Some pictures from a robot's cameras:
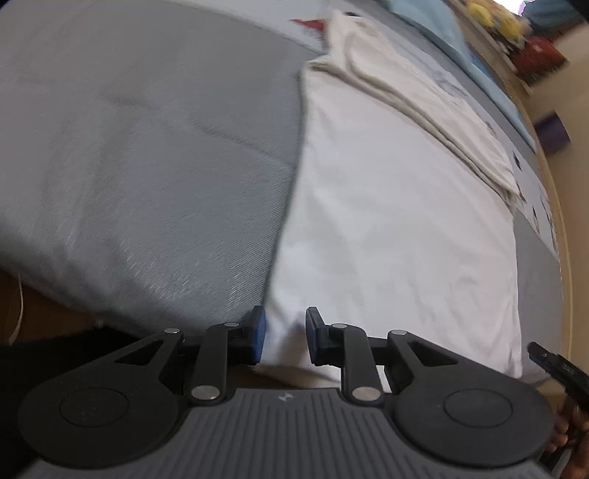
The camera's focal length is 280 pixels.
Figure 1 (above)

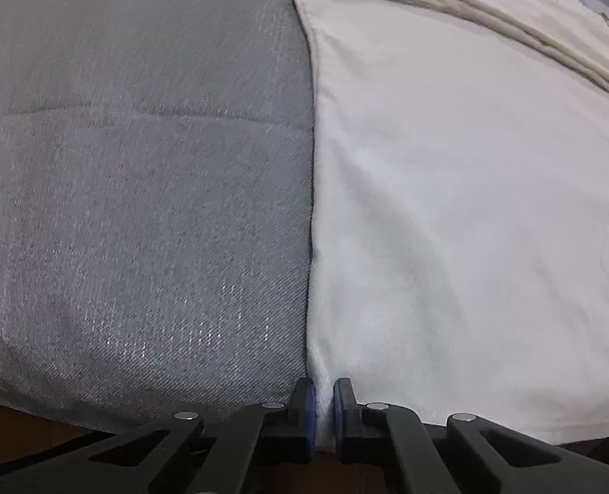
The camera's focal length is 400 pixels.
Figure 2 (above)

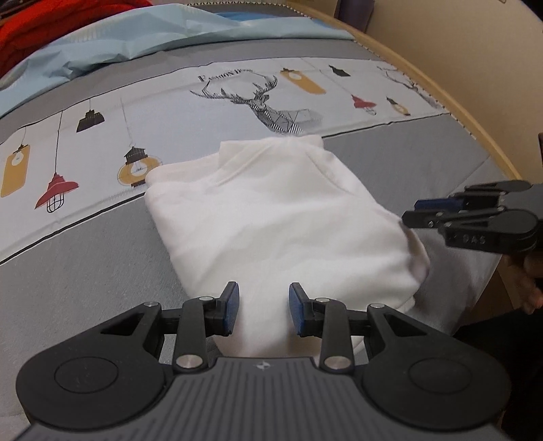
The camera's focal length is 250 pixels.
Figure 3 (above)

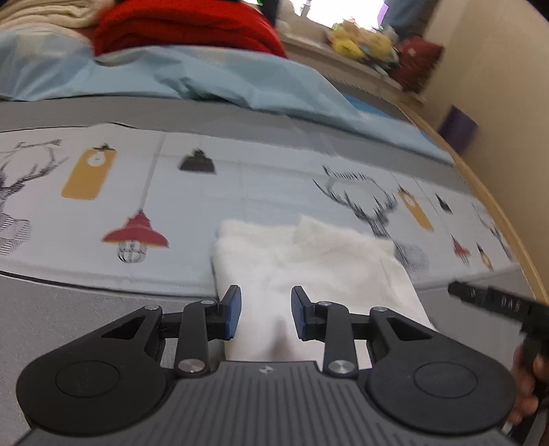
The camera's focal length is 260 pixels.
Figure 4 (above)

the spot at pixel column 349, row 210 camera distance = 40.6 centimetres
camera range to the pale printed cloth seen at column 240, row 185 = 36.9 centimetres
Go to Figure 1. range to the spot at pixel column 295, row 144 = 23.2 centimetres
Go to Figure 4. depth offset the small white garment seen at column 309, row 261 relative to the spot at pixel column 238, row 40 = -25.1 centimetres
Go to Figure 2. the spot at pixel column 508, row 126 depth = 24.8 centimetres
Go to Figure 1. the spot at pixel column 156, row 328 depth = 15.4 centimetres
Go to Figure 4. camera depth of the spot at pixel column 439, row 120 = 113.2 centimetres
